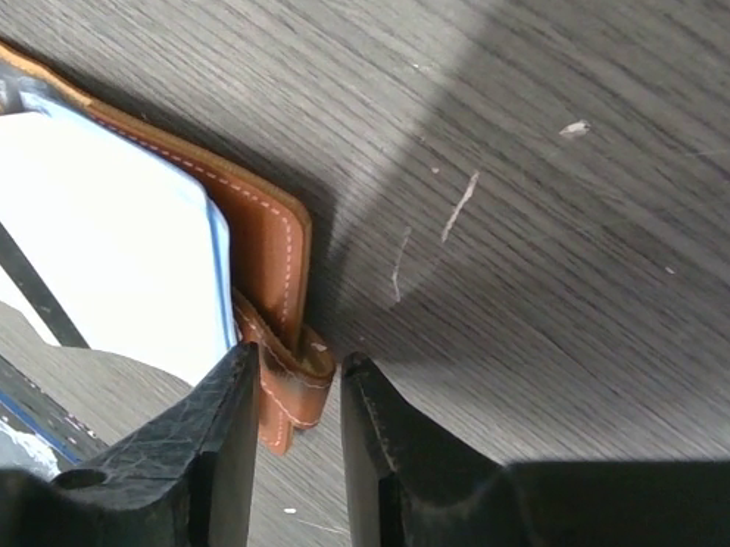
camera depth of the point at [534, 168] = 9.9cm.
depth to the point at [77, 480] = 7.1cm.
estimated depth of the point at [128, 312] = 16.8cm.
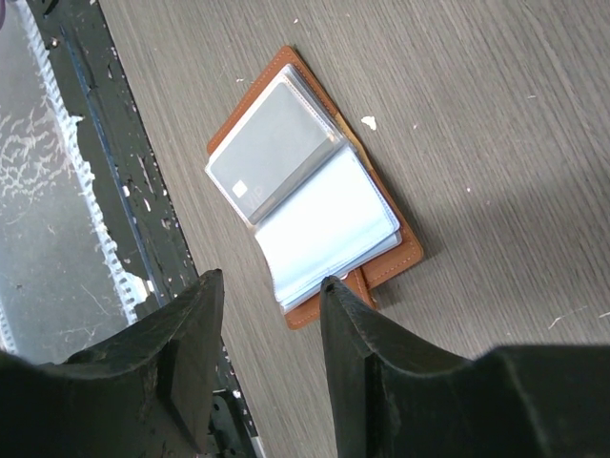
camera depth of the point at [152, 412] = 6.3cm.
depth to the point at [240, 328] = 33.2cm.
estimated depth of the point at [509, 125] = 20.7cm.
